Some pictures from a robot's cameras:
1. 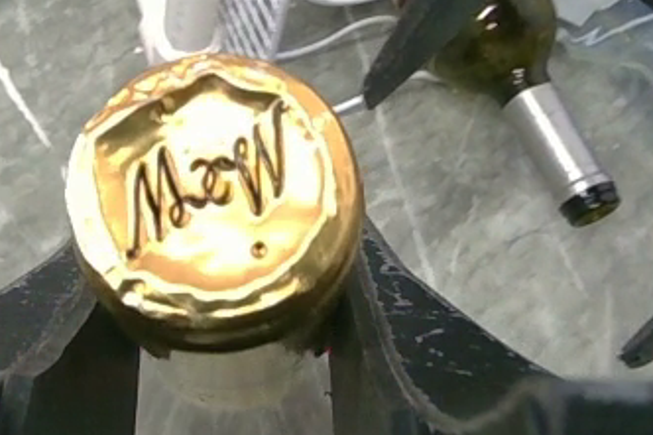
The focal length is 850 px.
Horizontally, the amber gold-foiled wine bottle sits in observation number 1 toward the right.
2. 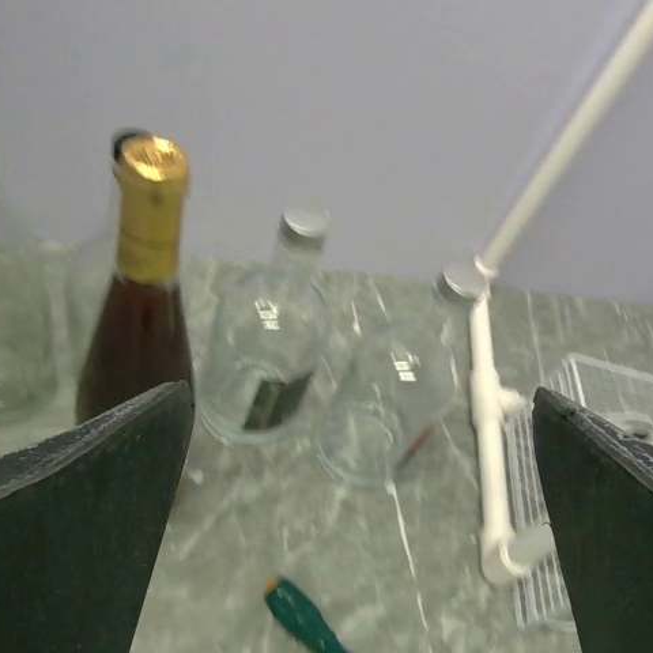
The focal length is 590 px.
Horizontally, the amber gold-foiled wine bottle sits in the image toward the left.
